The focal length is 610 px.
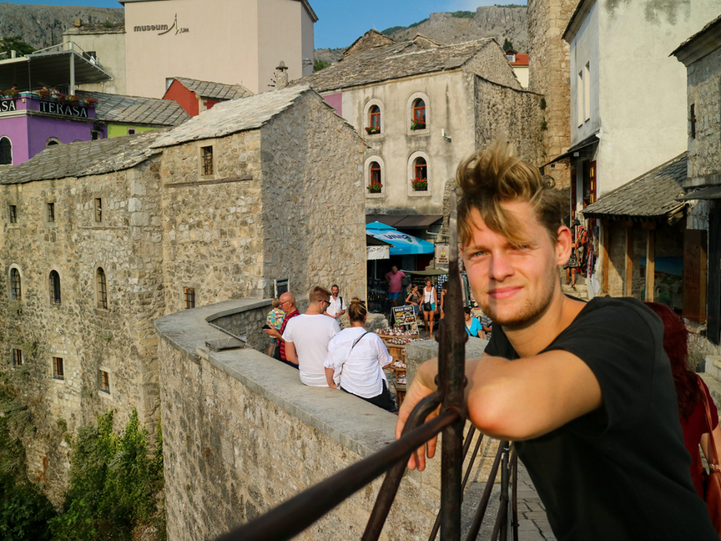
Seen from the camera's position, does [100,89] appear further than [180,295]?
Yes

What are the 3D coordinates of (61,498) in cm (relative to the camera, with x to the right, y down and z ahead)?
(-892, 681, 1846)

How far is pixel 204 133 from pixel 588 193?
36.0ft

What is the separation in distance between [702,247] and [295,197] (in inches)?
323

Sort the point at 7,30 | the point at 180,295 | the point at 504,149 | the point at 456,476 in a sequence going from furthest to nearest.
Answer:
the point at 7,30, the point at 180,295, the point at 504,149, the point at 456,476

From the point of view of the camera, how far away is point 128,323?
14977mm

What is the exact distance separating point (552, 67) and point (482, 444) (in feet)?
77.0

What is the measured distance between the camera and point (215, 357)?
21.8 ft

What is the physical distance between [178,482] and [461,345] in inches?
326

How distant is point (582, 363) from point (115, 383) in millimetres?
16251

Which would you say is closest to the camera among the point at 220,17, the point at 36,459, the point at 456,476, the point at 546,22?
the point at 456,476

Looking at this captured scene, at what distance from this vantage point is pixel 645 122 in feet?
49.5

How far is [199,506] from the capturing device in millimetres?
7423

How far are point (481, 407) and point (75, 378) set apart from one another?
1871 cm

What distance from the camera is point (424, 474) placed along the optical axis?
3888 millimetres

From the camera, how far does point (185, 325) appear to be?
30.2 feet

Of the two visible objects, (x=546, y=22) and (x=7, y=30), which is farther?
(x=7, y=30)

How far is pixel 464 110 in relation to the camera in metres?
23.1

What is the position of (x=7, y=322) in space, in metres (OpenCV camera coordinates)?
(-11.51, 1.70, 20.24)

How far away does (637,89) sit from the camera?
1497 cm

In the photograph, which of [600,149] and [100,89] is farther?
[100,89]

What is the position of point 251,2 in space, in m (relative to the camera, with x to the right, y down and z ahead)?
(-6.22, -15.33, 35.17)

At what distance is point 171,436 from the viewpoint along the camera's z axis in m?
8.74
